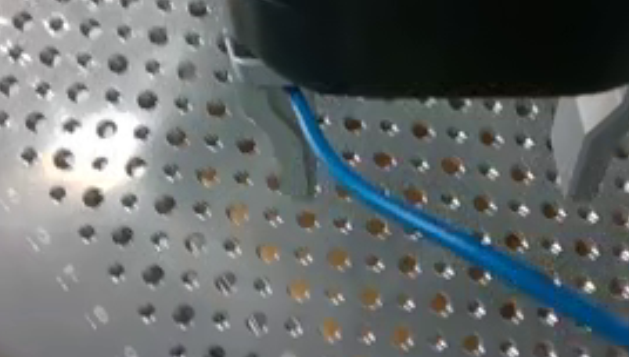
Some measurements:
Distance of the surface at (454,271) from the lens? 28.1 centimetres
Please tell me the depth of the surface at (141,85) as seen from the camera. 30.2 centimetres
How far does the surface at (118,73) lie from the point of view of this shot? 30.7 centimetres
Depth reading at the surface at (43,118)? 30.5 centimetres
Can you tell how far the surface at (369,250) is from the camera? 28.5 centimetres
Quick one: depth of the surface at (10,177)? 29.9 centimetres
